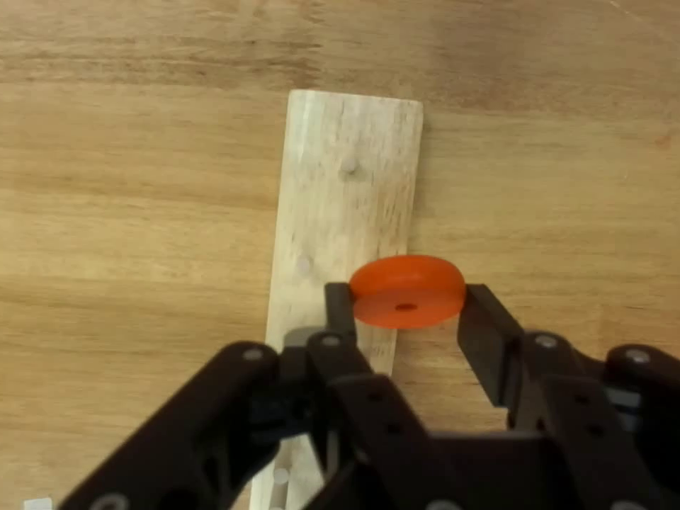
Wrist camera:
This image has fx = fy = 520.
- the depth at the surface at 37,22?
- 8.1 in
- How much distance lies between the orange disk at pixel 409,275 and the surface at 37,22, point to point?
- 7.1 in
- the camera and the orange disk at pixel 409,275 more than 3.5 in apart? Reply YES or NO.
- YES
